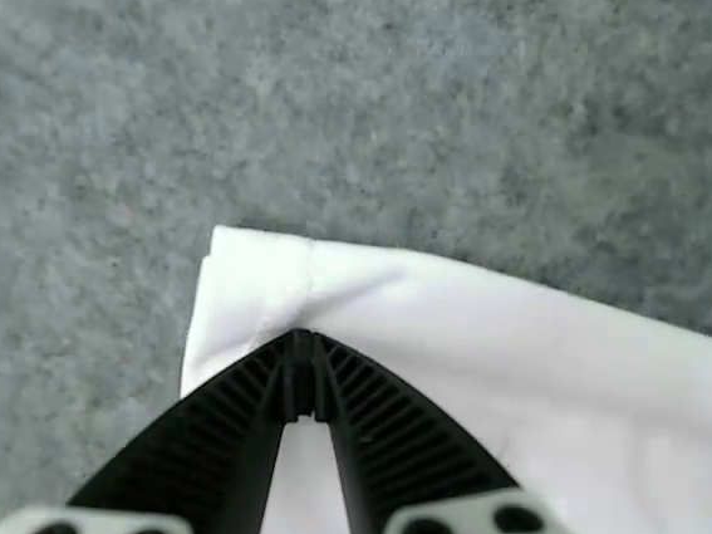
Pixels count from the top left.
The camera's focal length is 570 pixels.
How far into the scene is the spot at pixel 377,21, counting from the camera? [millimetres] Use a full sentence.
Relative to the camera, the spot at pixel 377,21 sits at a depth of 102 mm.

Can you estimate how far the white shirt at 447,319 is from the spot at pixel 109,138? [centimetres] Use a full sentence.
The real-world distance between the spot at pixel 109,138 and the white shirt at 447,319 is approximately 7.4 cm.

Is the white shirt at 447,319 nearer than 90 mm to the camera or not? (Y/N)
N.

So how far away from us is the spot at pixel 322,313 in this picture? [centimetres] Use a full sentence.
Relative to the camera, the spot at pixel 322,313 sits at a depth of 11.6 cm.

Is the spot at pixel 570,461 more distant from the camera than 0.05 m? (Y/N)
Y.

